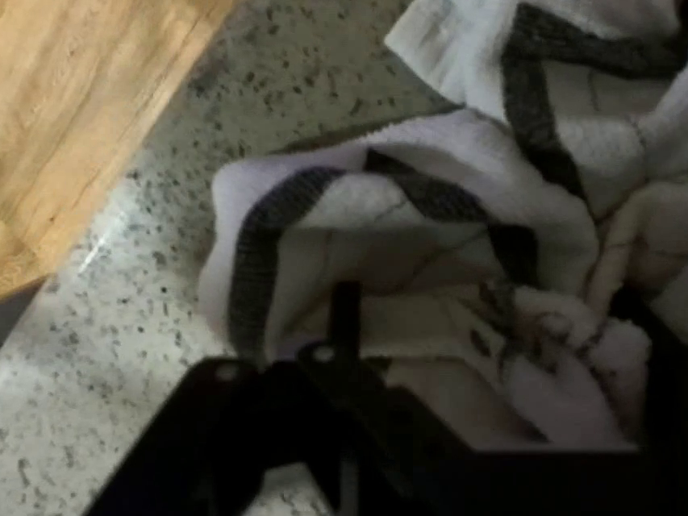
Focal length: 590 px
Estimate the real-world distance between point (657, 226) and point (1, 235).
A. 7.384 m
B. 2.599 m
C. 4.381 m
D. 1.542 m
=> D
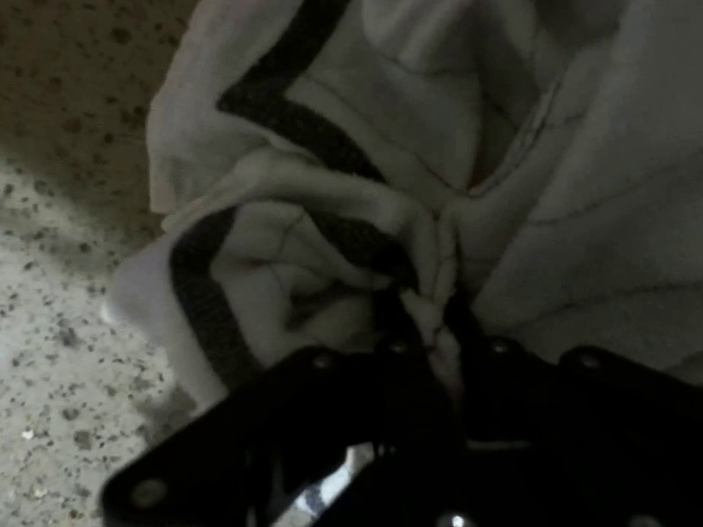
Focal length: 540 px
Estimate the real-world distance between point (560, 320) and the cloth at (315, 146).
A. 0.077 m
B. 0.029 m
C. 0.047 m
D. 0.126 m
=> A
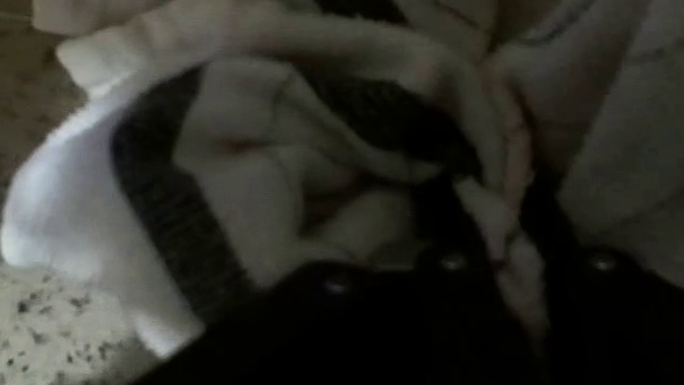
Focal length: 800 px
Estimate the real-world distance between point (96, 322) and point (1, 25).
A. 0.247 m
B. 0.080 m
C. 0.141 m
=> B
